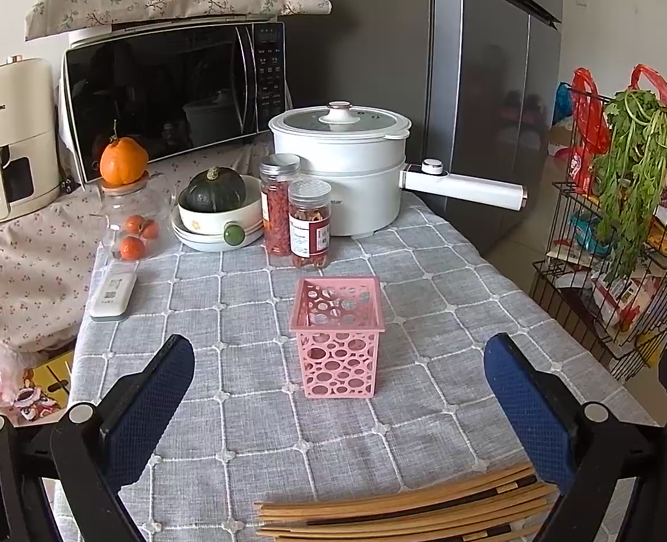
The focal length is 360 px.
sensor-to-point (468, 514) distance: 22.9 centimetres.
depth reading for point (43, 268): 54.1 centimetres.
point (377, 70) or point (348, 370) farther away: Point (377, 70).
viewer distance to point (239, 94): 64.6 centimetres.
